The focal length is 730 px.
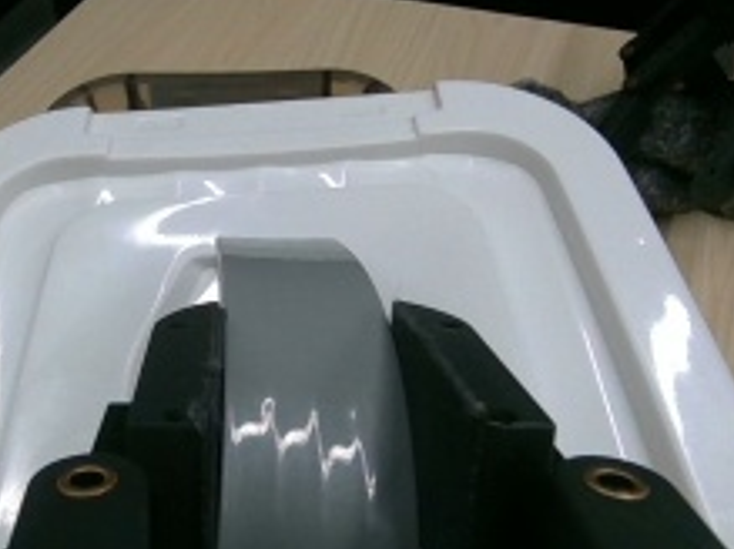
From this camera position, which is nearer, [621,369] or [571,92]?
[621,369]

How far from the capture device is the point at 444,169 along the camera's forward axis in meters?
0.179

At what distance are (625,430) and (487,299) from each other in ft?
0.123

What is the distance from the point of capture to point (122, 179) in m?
0.173

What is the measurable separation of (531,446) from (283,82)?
30.1cm

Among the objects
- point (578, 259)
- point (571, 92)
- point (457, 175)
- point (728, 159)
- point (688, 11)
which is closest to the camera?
point (578, 259)

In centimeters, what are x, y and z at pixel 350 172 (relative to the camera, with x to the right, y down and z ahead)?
(-0.5, -2.4, 17.8)

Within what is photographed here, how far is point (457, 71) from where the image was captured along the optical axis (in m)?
0.567

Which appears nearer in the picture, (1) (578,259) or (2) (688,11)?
(1) (578,259)

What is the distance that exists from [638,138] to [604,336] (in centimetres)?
33.4

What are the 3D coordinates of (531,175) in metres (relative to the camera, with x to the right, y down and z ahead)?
(0.037, -0.023, 0.178)

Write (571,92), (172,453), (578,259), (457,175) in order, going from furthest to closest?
1. (571,92)
2. (457,175)
3. (578,259)
4. (172,453)

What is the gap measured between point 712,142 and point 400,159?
32.3cm

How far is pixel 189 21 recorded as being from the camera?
61.8 centimetres

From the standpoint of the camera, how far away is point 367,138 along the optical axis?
179 mm

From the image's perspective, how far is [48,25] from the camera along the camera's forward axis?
1.919 metres

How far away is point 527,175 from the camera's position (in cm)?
17.8

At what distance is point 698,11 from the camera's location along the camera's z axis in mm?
431

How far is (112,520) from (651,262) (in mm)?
118

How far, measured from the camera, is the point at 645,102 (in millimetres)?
439

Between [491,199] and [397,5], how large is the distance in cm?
50.3

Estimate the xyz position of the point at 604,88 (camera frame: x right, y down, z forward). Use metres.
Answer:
(0.163, -0.130, 0.554)
